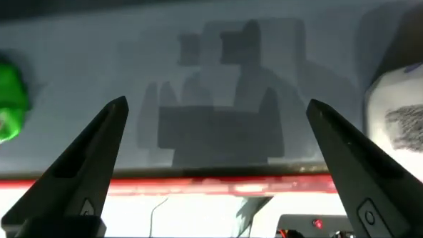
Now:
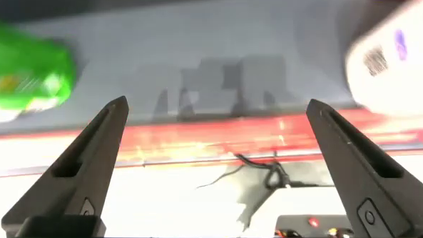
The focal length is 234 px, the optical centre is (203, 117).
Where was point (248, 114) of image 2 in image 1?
[252, 173]
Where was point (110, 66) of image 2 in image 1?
[69, 95]
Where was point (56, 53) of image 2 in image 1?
out of view
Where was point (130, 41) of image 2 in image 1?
[95, 61]
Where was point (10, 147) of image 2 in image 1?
out of view
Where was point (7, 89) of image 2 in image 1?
out of view
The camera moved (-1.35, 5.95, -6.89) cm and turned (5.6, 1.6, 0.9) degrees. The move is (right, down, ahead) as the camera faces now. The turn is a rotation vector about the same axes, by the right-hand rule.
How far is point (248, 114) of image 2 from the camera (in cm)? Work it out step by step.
Same point in image 1: (252, 173)
Lens distortion: small
Corrected for the turn = (252, 173) rotated by (-5.6, -1.6, -0.9) degrees = (248, 197)
Disparity in y = 197 − 114 = 83 px
Pixels from centre = 197 − 117 = 80 px
Depth = (focal length × move down − pixels from centre × move ahead) ÷ disparity = (234 × 5.95 − 80 × (-6.89)) ÷ 83 = (1392.3 − (-551.2)) ÷ 83 = 1943.5 ÷ 83 = 23.4 cm
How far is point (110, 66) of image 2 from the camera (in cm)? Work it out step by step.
Same point in image 1: (69, 95)
Lens distortion: small
Corrected for the turn = (69, 95) rotated by (-5.6, -1.6, -0.9) degrees = (61, 120)
Disparity in y = 120 − 66 = 54 px
Pixels from centre = 120 − 117 = 3 px
Depth = (focal length × move down − pixels from centre × move ahead) ÷ disparity = (234 × 5.95 − 3 × (-6.89)) ÷ 54 = (1392.3 − (-20.67)) ÷ 54 = 1412.97 ÷ 54 = 26.2 cm
